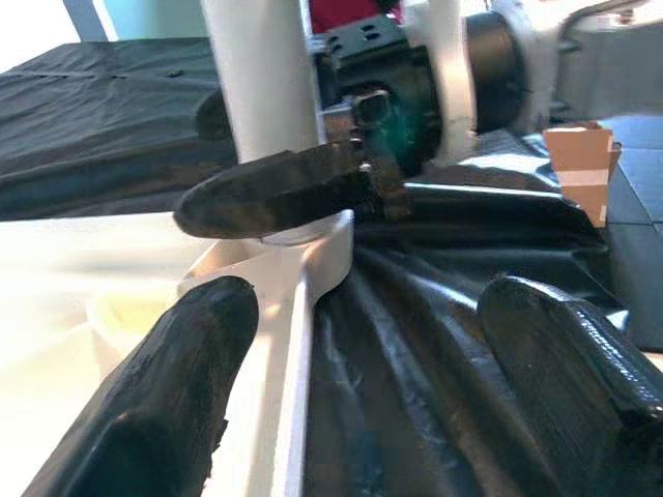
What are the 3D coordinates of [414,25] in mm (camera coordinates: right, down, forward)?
(28, -76, 143)

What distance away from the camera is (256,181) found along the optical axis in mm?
144

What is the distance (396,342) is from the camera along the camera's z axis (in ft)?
0.627

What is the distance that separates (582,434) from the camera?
65 mm

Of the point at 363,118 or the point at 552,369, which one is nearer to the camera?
the point at 552,369

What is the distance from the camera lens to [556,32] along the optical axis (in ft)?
0.461

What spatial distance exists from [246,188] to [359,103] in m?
0.049

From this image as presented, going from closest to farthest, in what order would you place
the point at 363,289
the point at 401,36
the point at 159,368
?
the point at 159,368 < the point at 401,36 < the point at 363,289

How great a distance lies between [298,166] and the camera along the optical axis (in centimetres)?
14.3

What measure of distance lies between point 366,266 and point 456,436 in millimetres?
99

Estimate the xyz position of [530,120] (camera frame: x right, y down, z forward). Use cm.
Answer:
(7.2, -4.7, 15.4)

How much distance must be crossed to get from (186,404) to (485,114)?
0.139 meters

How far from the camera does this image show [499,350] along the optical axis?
0.096m

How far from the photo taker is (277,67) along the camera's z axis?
0.143m

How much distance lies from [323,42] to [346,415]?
139 millimetres

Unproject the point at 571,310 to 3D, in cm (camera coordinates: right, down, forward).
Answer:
(4.0, 1.0, 7.1)

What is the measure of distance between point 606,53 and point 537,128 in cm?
3.0

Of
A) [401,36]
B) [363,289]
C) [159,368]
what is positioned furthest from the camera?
[363,289]

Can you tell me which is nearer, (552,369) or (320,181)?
(552,369)

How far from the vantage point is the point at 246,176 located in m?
0.146

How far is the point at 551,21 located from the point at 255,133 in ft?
0.353

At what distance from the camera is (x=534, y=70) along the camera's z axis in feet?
0.478

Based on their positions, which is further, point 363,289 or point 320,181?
point 363,289
